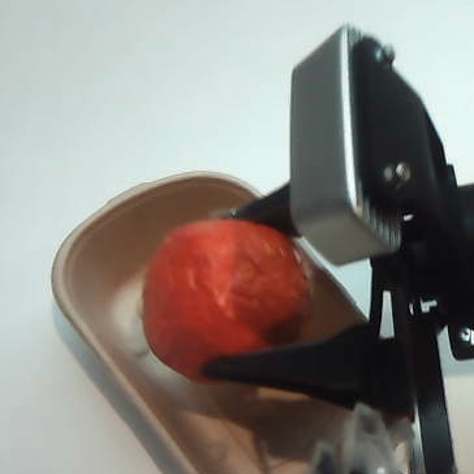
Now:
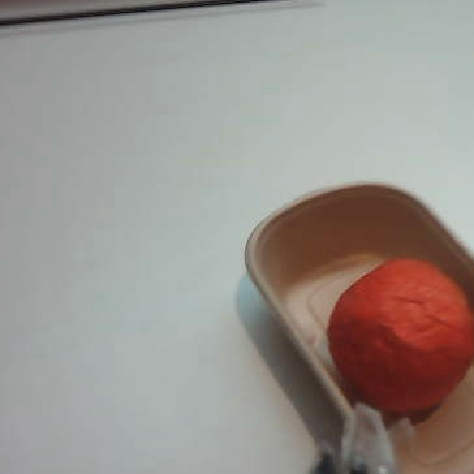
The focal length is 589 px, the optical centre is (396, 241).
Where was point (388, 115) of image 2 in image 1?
[216, 60]
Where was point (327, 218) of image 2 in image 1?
[146, 217]
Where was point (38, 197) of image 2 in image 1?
out of view
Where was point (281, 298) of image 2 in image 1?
[103, 311]
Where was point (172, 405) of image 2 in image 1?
out of view
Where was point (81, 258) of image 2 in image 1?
out of view
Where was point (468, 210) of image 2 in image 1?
hidden
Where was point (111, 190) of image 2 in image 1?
out of view
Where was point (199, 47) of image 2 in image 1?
out of view
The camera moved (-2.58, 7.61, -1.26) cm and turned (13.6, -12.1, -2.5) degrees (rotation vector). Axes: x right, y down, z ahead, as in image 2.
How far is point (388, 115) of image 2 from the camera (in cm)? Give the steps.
Same point in image 1: (216, 60)
Lens distortion: small
Without the rotation = (216, 60) rotated by (-13.6, 12.1, 2.5) degrees = (355, 205)
Shift in y = 205 - 115 = 90 px
Pixels from centre = 205 - 241 = -36 px
Depth = (focal length × move down - pixels from centre × move ahead) / shift = (589 × 7.61 - (-36) × (-1.26)) / 90 = (4482.29 - 45.36) / 90 = 4436.93 / 90 = 49.3 cm
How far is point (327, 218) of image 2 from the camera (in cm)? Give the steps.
Same point in image 1: (146, 217)
Lens distortion: small
Without the rotation = (146, 217) rotated by (-13.6, 12.1, 2.5) degrees = (278, 348)
Shift in y = 348 - 218 = 130 px
Pixels from centre = 348 - 241 = 107 px
Depth = (focal length × move down - pixels from centre × move ahead) / shift = (589 × 7.61 - 107 × (-1.26)) / 130 = (4482.29 - (-134.82)) / 130 = 4617.11 / 130 = 35.5 cm
